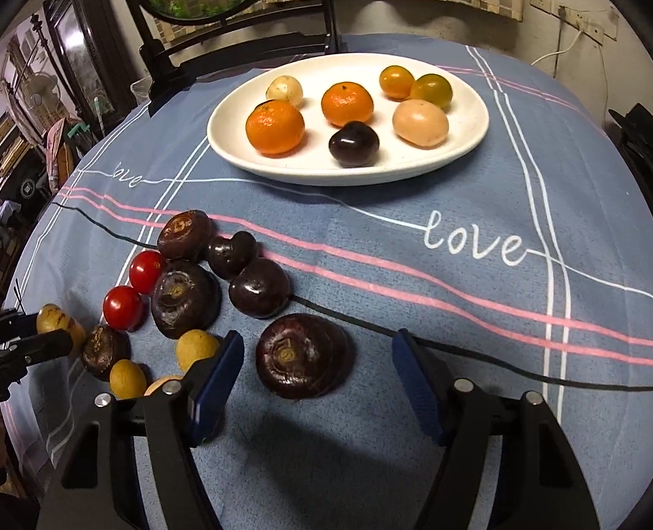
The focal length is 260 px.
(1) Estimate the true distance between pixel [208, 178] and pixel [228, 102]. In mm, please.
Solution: 95 mm or so.
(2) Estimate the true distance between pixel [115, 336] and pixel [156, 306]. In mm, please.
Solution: 51 mm or so.
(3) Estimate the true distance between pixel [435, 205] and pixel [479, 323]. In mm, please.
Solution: 79 mm or so.
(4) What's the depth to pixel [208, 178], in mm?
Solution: Somewhere near 208 mm.
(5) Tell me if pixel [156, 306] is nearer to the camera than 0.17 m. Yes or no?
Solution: yes
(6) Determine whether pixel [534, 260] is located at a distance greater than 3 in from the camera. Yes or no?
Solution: yes
